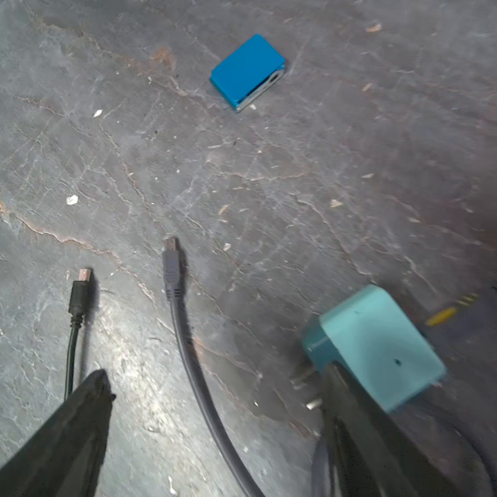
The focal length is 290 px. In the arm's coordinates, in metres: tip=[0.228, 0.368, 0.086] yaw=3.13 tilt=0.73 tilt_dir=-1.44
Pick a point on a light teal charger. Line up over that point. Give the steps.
Light teal charger: at (376, 349)
Where the gripper would land: (229, 356)
Offset right in the picture ~ 0.068 m
Offset up in the picture ~ 0.009 m
Picture right, in the arm's axes = (cos(yaw), sin(yaw)) = (cos(3.13), sin(3.13)) = (-1.000, 0.012)
Picture up, in the arm's axes = (-sin(yaw), cos(yaw)) = (-0.012, -1.000)
Move = offset right * picture right + offset up * picture up = 0.068 * (-1.000, 0.012) + 0.009 * (-0.012, -1.000) = (-0.068, -0.008) m
Target = tip + move = (0.228, 0.368) + (-0.068, -0.008) = (0.160, 0.360) m
Distance to move = sqrt((-0.068)**2 + (-0.008)**2) = 0.068 m
Already lined up (within 0.02 m)? 0.068 >= 0.02, so no
